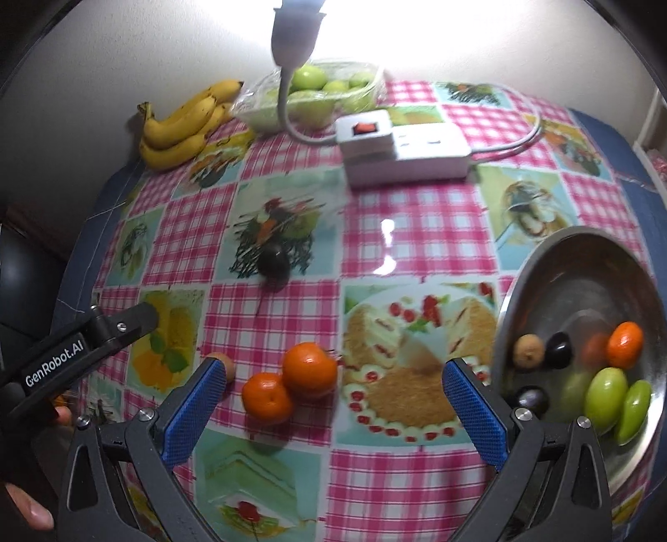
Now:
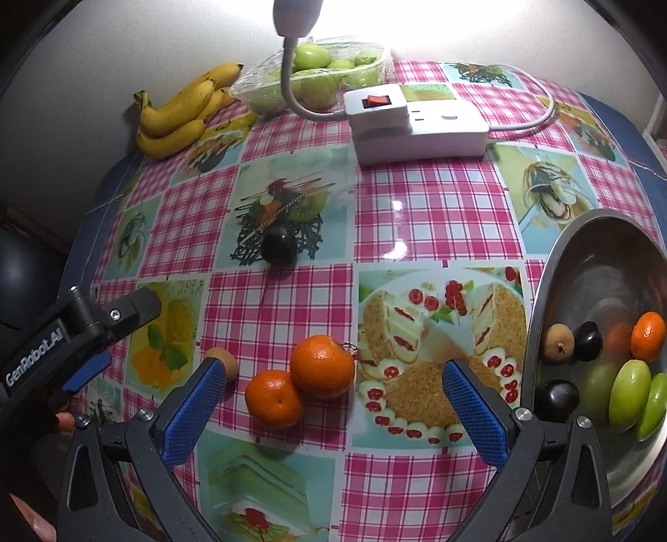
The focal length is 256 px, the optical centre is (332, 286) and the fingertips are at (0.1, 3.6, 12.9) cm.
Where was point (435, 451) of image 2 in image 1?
[413, 449]
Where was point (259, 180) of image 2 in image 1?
[256, 198]
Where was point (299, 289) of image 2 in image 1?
[291, 301]
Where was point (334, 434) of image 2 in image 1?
[321, 431]
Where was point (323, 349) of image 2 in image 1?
[310, 354]
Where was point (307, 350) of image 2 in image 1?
[296, 355]
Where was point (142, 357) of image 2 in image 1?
[143, 360]
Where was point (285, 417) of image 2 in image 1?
[276, 415]
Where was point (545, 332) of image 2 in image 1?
[515, 342]
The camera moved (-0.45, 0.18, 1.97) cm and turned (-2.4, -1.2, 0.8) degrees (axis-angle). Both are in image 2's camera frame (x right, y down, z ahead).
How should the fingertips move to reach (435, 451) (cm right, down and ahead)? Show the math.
Same point in image 1: (413, 449)
Lens distortion: too large to triangulate
Depth ≈ 12.0 cm
Right of the camera ≈ 6.2 cm
Down from the camera ≈ 9.8 cm
Offset = (right, down, depth) - fingertips = (6.2, 9.8, 12.0) - (0.1, 3.6, 12.9) = (6.1, 6.2, -0.9) cm
Between the fingers? no
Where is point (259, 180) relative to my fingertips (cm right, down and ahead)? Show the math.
Same point in image 1: (256, 198)
Lens distortion: small
Corrected for the turn = (256, 198) rotated by (2.4, 1.2, -0.8) degrees = (259, 187)
Disparity in y = 187 - 180 = 7 px, too small to triangulate
Depth ≈ 22.0 cm
Right of the camera ≈ -6.9 cm
Down from the camera ≈ -10.0 cm
Offset = (right, down, depth) - fingertips = (-6.9, -10.0, 22.0) - (0.1, 3.6, 12.9) = (-7.0, -13.6, 9.1) cm
Between the fingers? no
